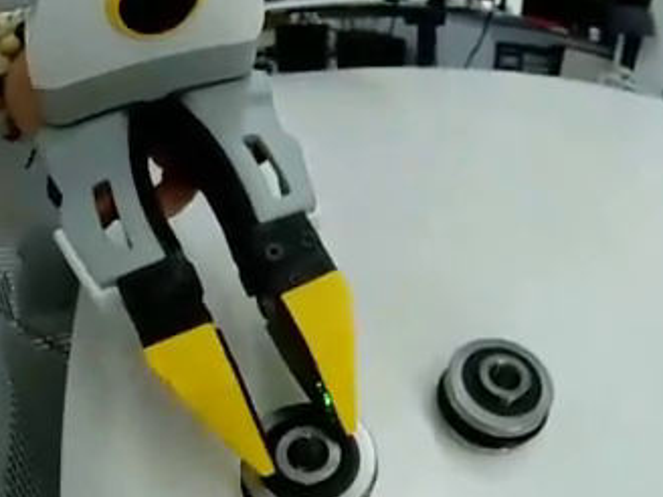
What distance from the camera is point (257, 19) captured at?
0.119 m

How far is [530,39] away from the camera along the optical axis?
5.878 ft

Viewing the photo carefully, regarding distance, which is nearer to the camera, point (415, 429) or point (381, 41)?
point (415, 429)

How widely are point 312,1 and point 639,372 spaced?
2.075 feet

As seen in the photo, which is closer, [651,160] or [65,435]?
[65,435]

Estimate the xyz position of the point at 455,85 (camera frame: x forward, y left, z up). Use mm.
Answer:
(545, -172, 228)

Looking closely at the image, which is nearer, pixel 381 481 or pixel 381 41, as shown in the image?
pixel 381 481

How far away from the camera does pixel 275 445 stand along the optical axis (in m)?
0.116

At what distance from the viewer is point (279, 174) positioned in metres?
0.137

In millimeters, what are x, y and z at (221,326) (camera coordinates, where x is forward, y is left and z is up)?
(183, 49, -34)

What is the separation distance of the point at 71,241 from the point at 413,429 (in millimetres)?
130

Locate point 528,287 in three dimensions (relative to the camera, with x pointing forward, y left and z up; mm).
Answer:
(206, -103, -18)

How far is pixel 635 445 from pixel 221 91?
21.0 cm

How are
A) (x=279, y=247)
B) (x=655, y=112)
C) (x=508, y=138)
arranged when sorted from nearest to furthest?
(x=279, y=247) → (x=508, y=138) → (x=655, y=112)

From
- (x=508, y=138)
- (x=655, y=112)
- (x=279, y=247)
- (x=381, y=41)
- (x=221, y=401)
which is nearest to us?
(x=221, y=401)

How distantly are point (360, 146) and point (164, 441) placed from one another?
274 millimetres

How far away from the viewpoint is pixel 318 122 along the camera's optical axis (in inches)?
15.52

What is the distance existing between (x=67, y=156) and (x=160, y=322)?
0.061m

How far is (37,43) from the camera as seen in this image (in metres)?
0.083

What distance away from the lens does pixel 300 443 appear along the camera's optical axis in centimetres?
11.8

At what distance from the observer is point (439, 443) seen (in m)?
0.137

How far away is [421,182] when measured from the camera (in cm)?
29.5

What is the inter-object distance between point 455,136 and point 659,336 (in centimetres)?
25.4
